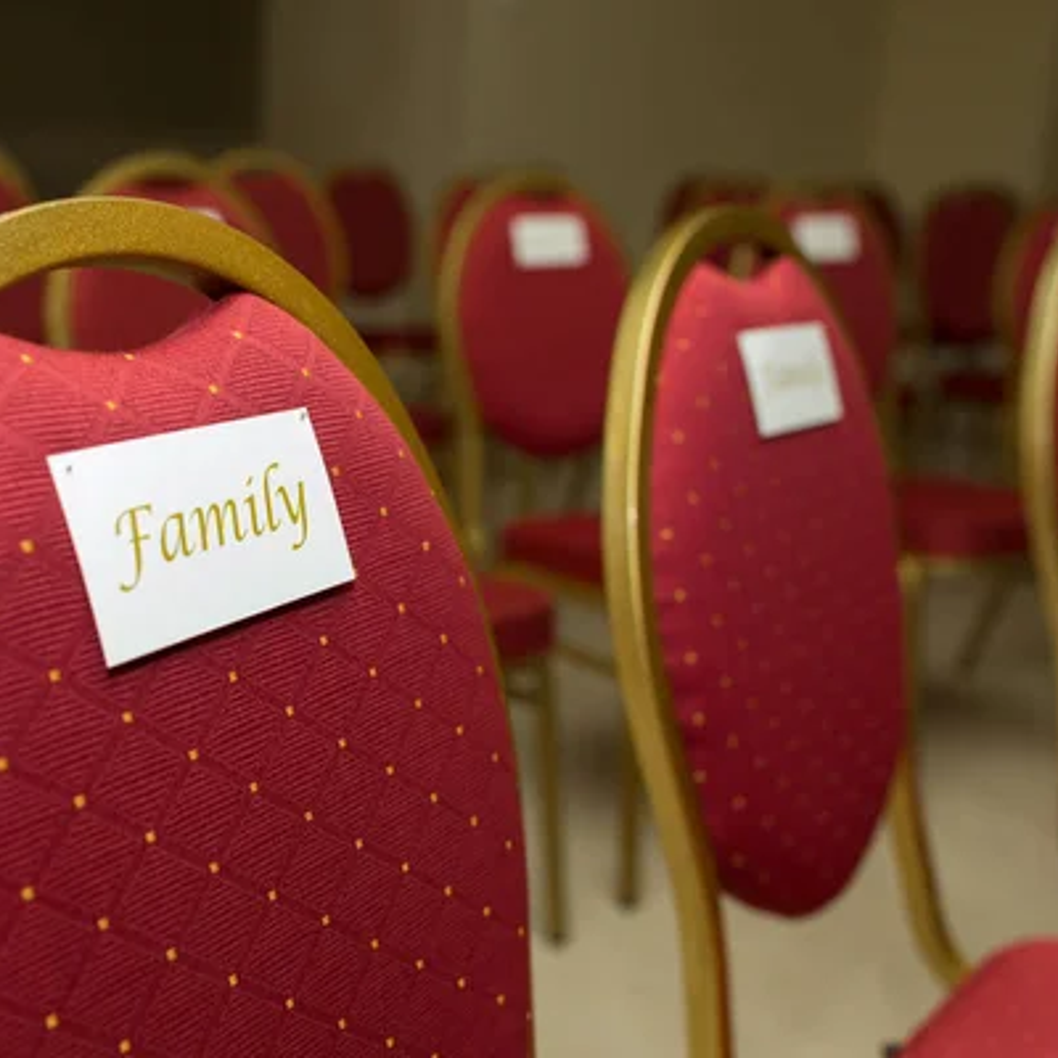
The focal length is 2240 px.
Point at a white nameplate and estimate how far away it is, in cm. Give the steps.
Pixel: (199, 527)
Endpoints: (78, 562), (334, 495)
Apparent size = sqrt((334 - 78)^2 + (562 - 495)^2) = 265 px
Physical size: about 14.5 cm
Depth = focal length * physical size / apparent size = 2240 * 14.5 / 265 = 122.6 cm
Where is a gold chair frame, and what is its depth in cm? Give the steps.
Pixel: (527, 572)
Endpoints: (474, 191), (564, 932)
Apparent size = sqrt((564 - 474)^2 + (932 - 191)^2) = 746 px
Physical size: about 86.4 cm
Depth = focal length * physical size / apparent size = 2240 * 86.4 / 746 = 259.4 cm
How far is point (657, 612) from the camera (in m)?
1.497
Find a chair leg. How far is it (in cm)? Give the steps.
Pixel: (551, 808)
Endpoints: (546, 659), (559, 942)
Apparent size = sqrt((559 - 546)^2 + (942 - 659)^2) = 283 px
Physical size: about 28.9 cm
Depth = focal length * physical size / apparent size = 2240 * 28.9 / 283 = 228.7 cm
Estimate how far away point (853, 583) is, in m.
1.605
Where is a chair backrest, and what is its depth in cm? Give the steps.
Pixel: (755, 599)
Endpoints: (723, 218), (731, 1051)
Apparent size = sqrt((731 - 723)^2 + (1051 - 218)^2) = 833 px
Physical size: about 57.3 cm
Depth = focal length * physical size / apparent size = 2240 * 57.3 / 833 = 154.1 cm
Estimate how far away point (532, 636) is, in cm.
217.4
